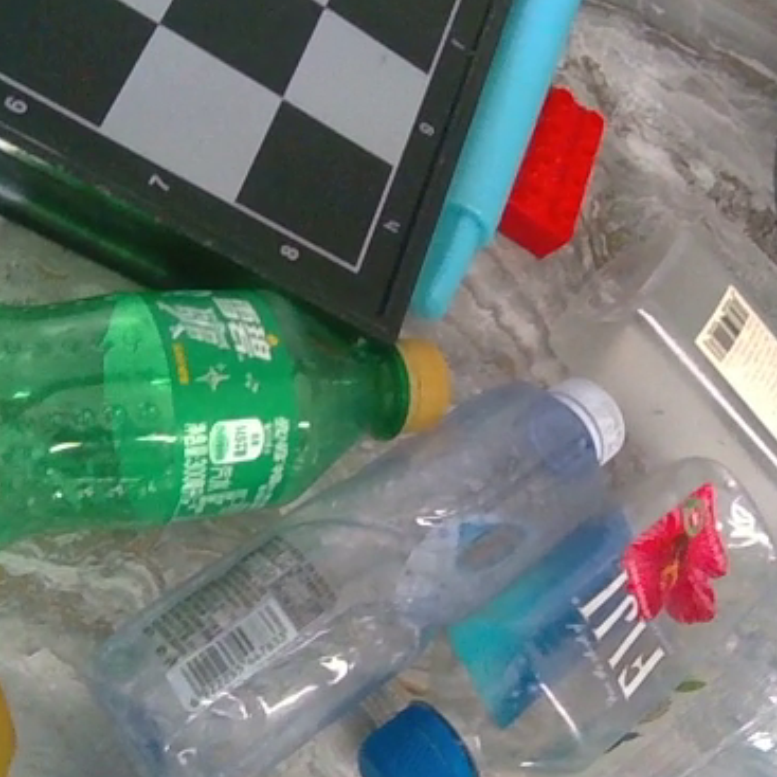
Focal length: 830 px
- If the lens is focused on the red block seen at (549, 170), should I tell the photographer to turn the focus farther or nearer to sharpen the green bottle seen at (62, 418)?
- Nearer
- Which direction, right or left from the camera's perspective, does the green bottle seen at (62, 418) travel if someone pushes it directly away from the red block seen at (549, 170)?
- Left
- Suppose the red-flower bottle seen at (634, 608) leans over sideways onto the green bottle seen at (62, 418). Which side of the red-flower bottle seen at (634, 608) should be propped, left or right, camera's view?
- Left
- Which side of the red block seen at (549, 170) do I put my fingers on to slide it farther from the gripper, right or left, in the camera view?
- Left
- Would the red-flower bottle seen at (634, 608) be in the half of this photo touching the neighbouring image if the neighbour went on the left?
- No
